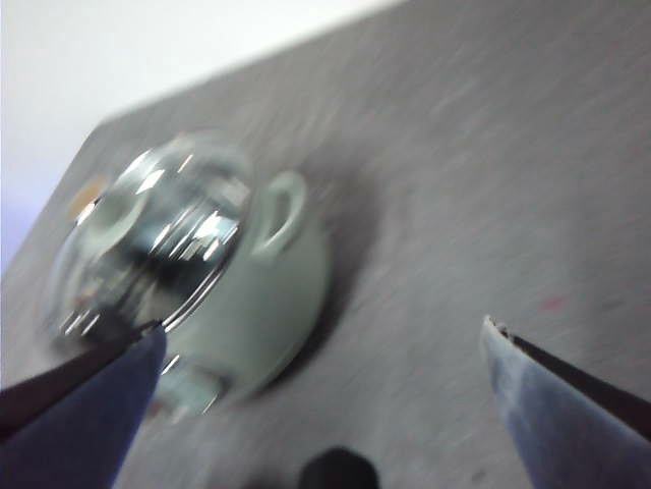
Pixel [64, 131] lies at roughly 43.3 in from the camera.
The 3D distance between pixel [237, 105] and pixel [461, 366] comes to 22.9 in.
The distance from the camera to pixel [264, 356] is 14.6 in.
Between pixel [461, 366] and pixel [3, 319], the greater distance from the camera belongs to pixel [3, 319].
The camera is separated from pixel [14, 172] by 48.0 in.
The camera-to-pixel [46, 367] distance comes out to 24.4 in.
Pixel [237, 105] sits 29.8 in from the camera.
